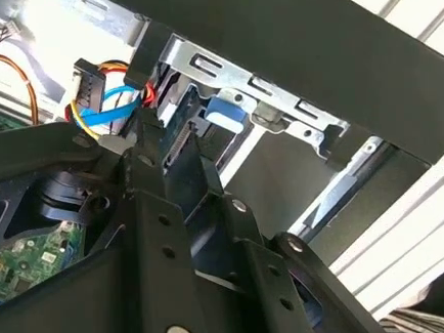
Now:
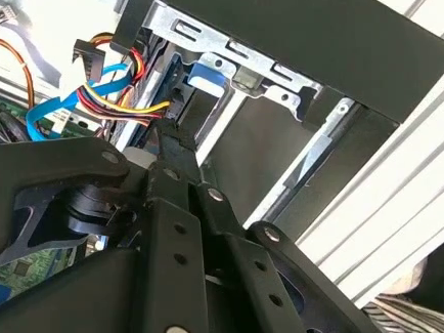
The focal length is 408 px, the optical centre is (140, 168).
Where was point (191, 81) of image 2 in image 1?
[209, 116]
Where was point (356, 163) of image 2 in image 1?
[382, 204]
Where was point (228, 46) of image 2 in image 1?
[250, 82]
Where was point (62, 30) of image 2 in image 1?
[67, 47]
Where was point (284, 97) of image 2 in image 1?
[307, 133]
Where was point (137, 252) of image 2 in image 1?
on the gripper
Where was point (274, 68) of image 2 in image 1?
[299, 105]
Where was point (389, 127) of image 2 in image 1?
[419, 168]
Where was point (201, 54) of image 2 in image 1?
[220, 89]
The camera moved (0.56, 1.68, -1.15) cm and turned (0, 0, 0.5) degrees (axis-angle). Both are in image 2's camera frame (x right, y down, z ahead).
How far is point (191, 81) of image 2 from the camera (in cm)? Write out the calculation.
Match in image 1: (209, 116)
Lens distortion: small
Without the rotation = (209, 116) rotated by (0, 0, -0.5) degrees = (209, 115)
Parallax in y = 115 - 81 = 34 px
Pixels from centre = 115 - 168 = -53 px
Depth = (focal length × move down - pixels from centre × move ahead) / parallax = (408 × 1.68 - (-53) × (-1.15)) / 34 = (685.44 - 60.95) / 34 = 624.49 / 34 = 18.4 cm
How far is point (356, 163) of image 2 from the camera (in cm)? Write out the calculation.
Match in image 1: (382, 204)
Lens distortion: small
Without the rotation = (382, 204) rotated by (0, 0, -0.5) degrees = (382, 202)
Parallax in y = 202 - 163 = 39 px
Pixels from centre = 202 - 168 = 34 px
Depth = (focal length × move down - pixels from centre × move ahead) / parallax = (408 × 1.68 - 34 × (-1.15)) / 39 = (685.44 - (-39.1)) / 39 = 724.54 / 39 = 18.6 cm
